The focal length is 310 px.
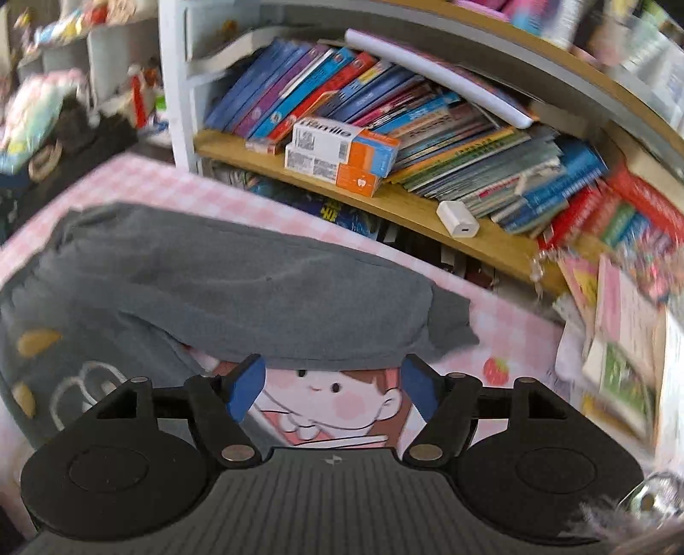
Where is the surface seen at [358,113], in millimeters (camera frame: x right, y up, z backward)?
(39, 244, -410)

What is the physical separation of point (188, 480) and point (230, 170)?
592 millimetres

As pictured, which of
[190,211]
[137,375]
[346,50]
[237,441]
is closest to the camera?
[237,441]

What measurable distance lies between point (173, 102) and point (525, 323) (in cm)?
63.5

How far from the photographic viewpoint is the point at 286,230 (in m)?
0.437

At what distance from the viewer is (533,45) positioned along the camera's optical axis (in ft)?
0.662

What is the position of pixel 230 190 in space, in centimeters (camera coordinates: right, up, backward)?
(-16.1, 15.2, -48.4)

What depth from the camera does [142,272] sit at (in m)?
0.345

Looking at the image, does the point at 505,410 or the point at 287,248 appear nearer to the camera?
the point at 505,410

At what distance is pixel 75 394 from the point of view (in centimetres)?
24.2

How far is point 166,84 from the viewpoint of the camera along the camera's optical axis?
1.286 feet

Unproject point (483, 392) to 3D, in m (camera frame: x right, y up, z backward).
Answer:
(0.044, -0.031, -0.080)

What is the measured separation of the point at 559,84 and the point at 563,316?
35.9 centimetres

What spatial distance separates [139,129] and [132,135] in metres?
0.042

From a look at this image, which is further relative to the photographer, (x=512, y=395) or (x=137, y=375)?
(x=137, y=375)

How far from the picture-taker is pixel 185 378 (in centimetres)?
27.5

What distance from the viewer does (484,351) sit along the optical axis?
34.8 cm

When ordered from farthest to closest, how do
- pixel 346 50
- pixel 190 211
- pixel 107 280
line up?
pixel 190 211, pixel 346 50, pixel 107 280

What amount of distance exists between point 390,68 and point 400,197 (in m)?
0.192

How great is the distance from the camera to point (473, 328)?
368 mm

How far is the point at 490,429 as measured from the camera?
265 millimetres

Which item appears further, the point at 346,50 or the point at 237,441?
the point at 346,50

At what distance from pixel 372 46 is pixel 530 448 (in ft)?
1.141
